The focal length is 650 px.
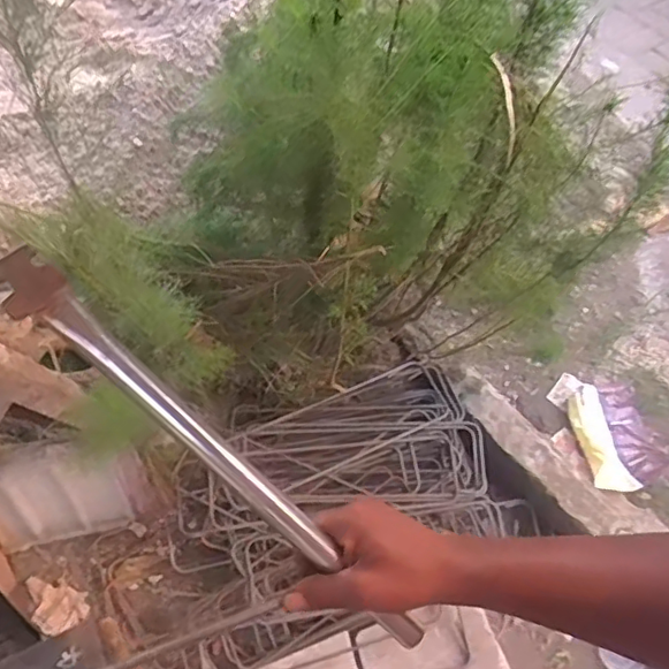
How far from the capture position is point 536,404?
1.485 metres

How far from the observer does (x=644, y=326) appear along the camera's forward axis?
1.612 m

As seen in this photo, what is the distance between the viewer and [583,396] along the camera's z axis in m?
1.511

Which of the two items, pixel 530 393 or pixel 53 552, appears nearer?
pixel 53 552

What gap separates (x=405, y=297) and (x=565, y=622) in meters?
1.004

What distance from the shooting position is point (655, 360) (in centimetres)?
156.7

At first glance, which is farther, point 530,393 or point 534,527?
point 530,393

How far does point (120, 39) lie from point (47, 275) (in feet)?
4.692

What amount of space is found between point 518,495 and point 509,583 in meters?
0.945

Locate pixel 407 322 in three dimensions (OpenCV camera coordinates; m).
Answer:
(0.161, -0.025, 1.435)

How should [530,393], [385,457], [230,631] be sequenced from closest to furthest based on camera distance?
[230,631]
[385,457]
[530,393]

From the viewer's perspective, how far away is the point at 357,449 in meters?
1.329

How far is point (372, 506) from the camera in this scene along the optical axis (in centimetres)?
45.6

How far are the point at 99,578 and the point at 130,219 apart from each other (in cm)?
73.6

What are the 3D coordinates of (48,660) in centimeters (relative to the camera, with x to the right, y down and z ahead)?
(-21.5, 24.6, 48.2)

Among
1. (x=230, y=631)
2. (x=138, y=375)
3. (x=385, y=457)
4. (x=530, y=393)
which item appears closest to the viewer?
(x=138, y=375)

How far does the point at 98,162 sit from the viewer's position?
3.988ft

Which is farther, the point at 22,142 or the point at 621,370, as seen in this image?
the point at 621,370

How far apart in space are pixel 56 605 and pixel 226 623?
373 millimetres

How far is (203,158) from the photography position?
1.239 m

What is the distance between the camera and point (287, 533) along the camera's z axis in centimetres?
44.3

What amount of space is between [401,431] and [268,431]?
27.5cm

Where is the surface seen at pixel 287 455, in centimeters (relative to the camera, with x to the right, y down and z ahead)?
(-9.6, 24.5, 130.8)
